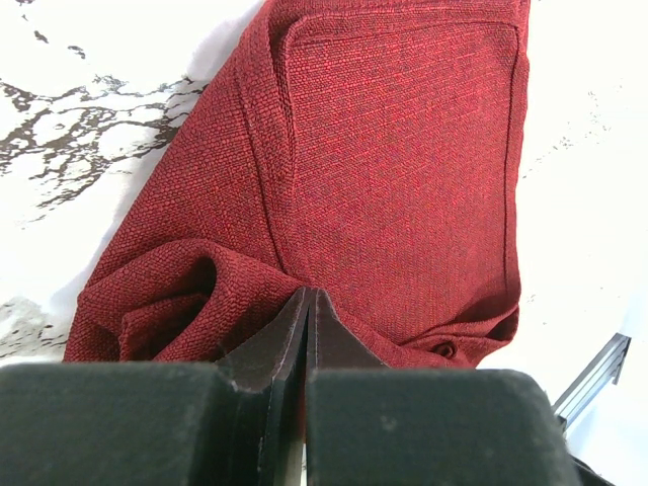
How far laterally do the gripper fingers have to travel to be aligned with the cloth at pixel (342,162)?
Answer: 12 mm right
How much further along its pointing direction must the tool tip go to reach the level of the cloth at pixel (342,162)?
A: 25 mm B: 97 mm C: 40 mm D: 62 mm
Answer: C
